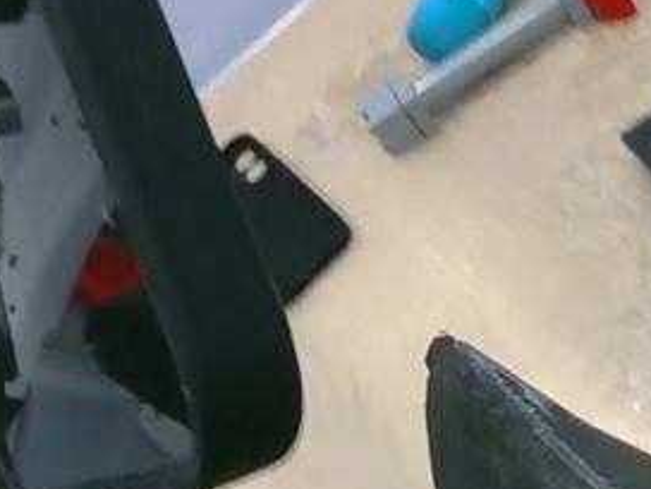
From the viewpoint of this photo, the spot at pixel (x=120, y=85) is 0.097 m away.
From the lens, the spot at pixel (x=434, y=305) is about 0.553 m away.
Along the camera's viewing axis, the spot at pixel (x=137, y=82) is 0.098 m out.
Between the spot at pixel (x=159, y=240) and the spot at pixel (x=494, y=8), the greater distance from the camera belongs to the spot at pixel (x=494, y=8).
